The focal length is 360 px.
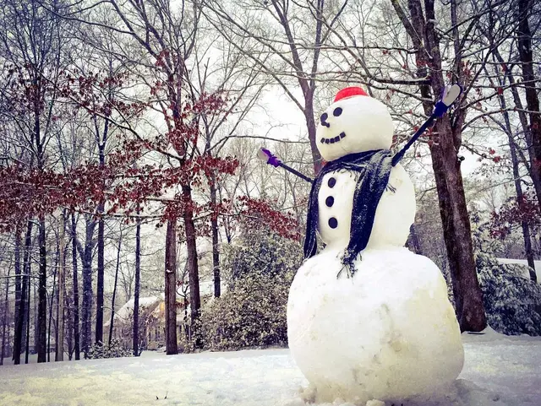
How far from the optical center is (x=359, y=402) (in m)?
2.45

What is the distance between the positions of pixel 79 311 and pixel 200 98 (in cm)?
1440

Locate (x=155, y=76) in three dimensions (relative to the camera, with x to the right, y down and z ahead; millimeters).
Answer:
(-2899, -3209, 9148)

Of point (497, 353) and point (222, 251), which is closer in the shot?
point (497, 353)

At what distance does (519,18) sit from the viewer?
5215 mm

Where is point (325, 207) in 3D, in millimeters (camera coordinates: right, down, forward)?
(460, 36, 3051)

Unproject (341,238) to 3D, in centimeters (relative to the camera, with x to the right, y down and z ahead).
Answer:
(57, 29, 294)

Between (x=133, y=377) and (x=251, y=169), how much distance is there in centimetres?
1400

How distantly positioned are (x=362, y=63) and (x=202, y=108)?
13.7ft

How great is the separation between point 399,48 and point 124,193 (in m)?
5.74

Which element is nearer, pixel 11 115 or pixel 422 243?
pixel 11 115

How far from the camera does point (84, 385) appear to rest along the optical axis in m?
4.07

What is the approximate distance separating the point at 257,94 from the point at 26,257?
1126 cm

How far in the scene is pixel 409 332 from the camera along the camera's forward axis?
2.39 m

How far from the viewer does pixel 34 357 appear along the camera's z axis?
961 inches

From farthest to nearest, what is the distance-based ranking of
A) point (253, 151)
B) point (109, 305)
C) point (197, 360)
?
point (109, 305)
point (253, 151)
point (197, 360)

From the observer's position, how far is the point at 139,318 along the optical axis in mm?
25703

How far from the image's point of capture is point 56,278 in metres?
16.2

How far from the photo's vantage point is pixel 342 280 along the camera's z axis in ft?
8.48

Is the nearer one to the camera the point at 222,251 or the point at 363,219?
the point at 363,219

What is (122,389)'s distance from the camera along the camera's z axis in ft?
12.5

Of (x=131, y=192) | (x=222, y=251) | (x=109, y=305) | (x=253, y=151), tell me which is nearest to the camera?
(x=131, y=192)

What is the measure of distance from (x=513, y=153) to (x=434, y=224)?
12.7m
